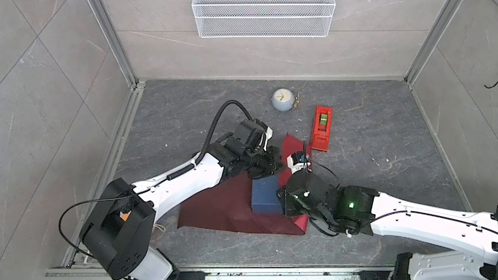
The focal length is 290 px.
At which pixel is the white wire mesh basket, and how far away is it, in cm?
(214, 15), 95.2 cm
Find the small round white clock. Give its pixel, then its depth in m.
(281, 100), 1.110 m
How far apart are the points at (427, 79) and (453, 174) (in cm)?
38.0
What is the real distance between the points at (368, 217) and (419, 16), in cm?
82.9
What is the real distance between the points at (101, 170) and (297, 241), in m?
0.71
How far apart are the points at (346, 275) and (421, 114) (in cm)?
71.8
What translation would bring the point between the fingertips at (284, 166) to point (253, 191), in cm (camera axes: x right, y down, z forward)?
-8.8, 7.4, 1.2
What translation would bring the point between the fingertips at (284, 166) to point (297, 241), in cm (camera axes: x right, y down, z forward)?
3.7, 20.9, -0.6
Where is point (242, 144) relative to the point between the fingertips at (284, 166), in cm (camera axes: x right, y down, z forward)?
-11.0, -8.8, -17.0
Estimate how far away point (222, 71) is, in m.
1.24
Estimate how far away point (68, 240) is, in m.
0.46
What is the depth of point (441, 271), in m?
0.56
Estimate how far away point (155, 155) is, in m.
1.01
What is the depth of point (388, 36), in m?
1.10
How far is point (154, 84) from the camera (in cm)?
121.8
